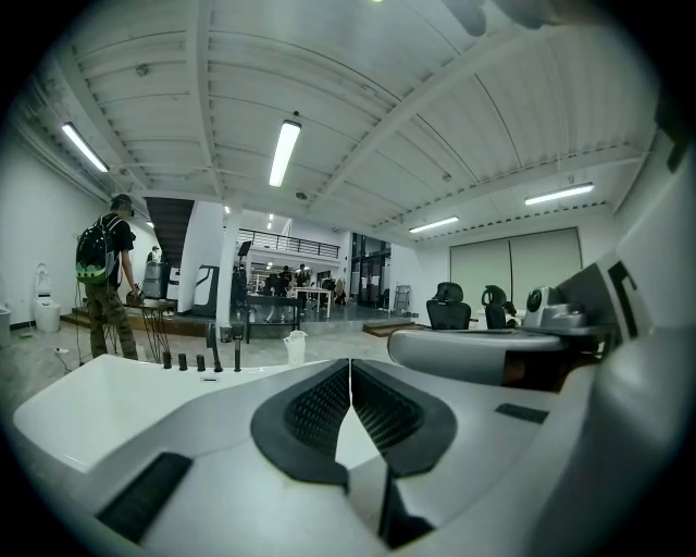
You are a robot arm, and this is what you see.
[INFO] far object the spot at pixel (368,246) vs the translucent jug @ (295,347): the spot at pixel (368,246)
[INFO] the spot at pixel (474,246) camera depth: 13 feet
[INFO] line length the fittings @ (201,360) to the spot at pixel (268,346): 7 feet
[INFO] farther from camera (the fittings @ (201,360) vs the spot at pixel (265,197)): the spot at pixel (265,197)
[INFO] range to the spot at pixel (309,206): 11 feet
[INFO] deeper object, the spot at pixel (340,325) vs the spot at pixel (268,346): the spot at pixel (340,325)
